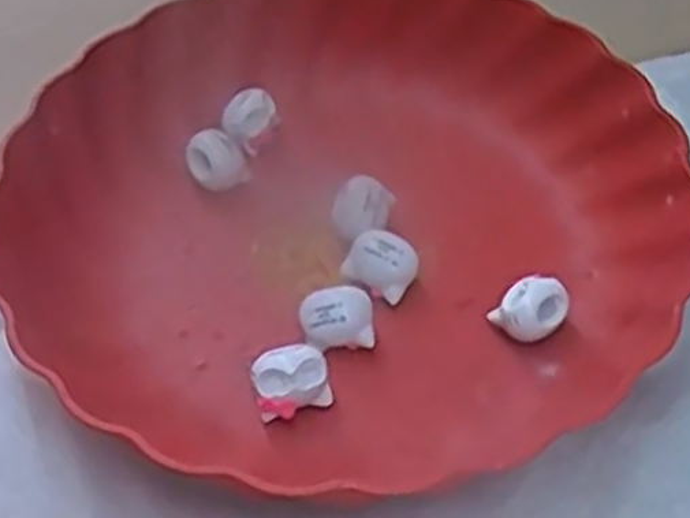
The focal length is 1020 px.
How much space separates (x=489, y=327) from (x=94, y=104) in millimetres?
183

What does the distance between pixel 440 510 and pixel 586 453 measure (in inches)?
2.05

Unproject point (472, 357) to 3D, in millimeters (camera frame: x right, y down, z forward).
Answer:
(45, 35, 365)

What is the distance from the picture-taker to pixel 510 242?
0.400m

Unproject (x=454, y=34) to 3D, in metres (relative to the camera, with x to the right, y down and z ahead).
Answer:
(0.048, -0.098, 0.441)

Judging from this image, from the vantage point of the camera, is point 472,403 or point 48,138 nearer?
point 472,403

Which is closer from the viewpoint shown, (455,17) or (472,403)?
(472,403)

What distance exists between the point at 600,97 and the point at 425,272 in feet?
0.333

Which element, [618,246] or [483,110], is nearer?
[618,246]

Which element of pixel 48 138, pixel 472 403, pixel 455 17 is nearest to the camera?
pixel 472 403

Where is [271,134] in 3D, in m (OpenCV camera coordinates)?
(-0.032, -0.054, 0.436)

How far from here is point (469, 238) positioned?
1.319 feet

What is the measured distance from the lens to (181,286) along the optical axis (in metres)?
0.387

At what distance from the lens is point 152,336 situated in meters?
0.371

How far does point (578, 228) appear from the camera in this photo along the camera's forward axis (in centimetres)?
39.8

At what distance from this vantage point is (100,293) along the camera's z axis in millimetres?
370

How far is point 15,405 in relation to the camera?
338mm

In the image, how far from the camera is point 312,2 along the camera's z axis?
448mm

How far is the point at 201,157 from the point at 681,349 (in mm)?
198

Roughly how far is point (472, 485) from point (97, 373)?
132mm

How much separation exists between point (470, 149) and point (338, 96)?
0.211ft

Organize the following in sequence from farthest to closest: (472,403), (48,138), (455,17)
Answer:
(455,17) > (48,138) > (472,403)

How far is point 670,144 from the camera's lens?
1.224 ft
